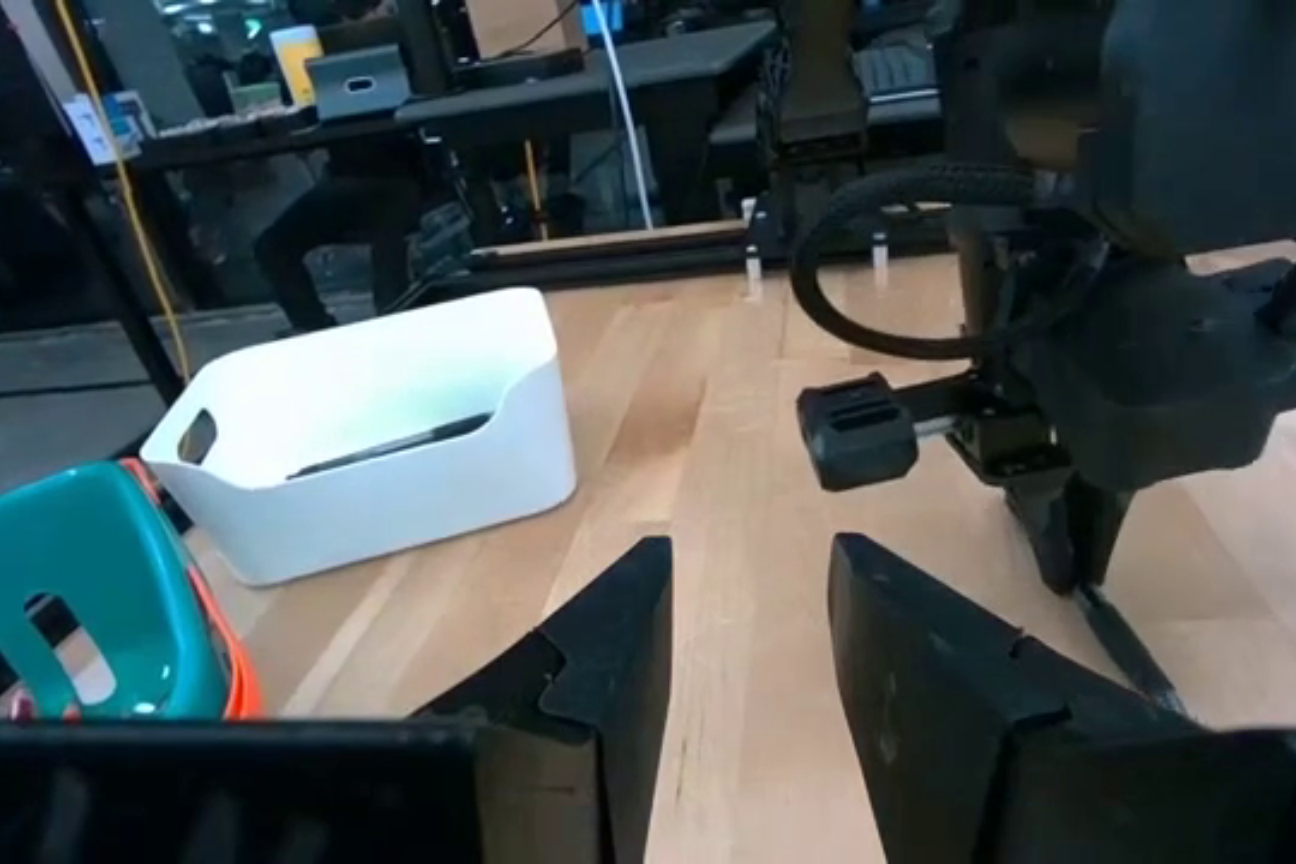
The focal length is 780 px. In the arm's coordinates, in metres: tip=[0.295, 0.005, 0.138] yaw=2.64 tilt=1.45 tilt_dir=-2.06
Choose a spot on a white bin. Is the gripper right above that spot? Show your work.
White bin: pixel (310, 397)
Spot straight below the gripper: below the picture
Offset right in the picture ≈ -0.252 m
Offset up in the picture ≈ 0.342 m
Picture right, in the arm's axes = (cos(yaw), sin(yaw)) = (cos(2.64), sin(2.64)) = (-0.877, 0.481)
Picture up, in the arm's axes = (-sin(yaw), cos(yaw)) = (-0.481, -0.877)
Move = offset right × picture right + offset up × picture up = -0.252 × (-0.877, 0.481) + 0.342 × (-0.481, -0.877) = (0.057, -0.421) m
New position = tip + move = (0.295, 0.005) + (0.057, -0.421) = (0.352, -0.416) m
Distance to move = √(0.057² + (-0.421)²) = 0.425 m
Lined up (within 0.02 m)? 0.425 ≥ 0.02, so no
